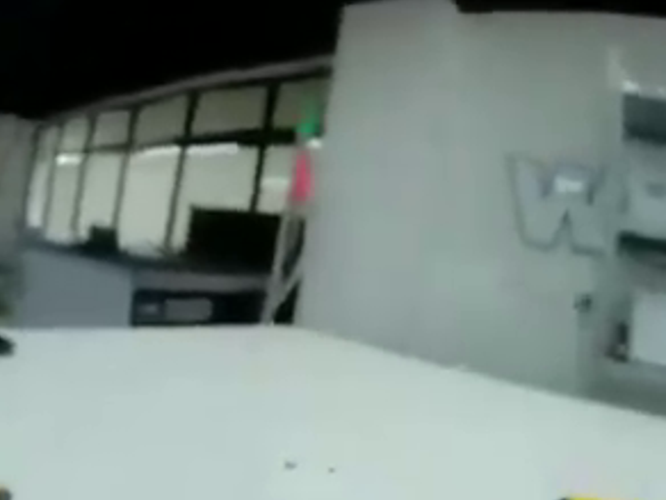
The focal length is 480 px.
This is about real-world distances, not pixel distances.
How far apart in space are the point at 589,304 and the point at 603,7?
5.441 feet

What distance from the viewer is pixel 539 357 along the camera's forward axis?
2291mm

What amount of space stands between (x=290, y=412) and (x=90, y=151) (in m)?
5.686

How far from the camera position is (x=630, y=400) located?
188.9 cm

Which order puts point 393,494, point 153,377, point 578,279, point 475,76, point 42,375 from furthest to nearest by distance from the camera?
point 475,76
point 578,279
point 153,377
point 42,375
point 393,494

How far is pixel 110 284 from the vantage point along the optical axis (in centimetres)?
205.8

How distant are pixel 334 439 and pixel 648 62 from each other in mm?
2705

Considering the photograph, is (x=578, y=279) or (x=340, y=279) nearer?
(x=578, y=279)

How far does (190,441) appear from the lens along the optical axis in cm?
38.3

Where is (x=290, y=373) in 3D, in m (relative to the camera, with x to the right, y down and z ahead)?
(-0.060, 0.181, 0.697)

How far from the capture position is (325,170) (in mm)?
2900

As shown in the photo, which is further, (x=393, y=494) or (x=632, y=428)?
(x=632, y=428)

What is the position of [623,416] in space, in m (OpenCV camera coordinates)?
(0.524, 0.279, 0.709)

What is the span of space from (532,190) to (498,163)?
9.42 inches

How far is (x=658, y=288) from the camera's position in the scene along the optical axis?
2.026 metres

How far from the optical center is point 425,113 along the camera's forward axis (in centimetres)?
266.8

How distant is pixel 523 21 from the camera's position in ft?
8.145

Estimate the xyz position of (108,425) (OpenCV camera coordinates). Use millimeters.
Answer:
(-193, 153, 369)

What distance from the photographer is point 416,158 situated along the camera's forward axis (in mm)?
2668

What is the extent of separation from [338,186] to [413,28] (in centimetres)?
109.2

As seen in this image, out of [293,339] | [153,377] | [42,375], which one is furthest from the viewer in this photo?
[293,339]

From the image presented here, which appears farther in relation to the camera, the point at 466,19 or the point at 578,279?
the point at 466,19

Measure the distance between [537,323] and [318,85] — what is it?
259.6 centimetres
